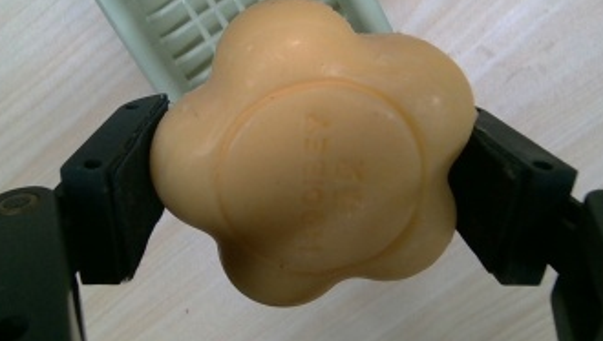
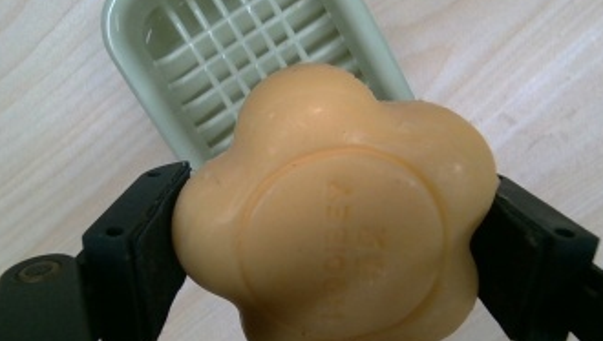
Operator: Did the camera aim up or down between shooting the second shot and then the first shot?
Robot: down
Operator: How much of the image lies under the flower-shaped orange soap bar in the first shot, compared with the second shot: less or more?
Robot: more
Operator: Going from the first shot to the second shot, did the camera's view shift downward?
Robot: no
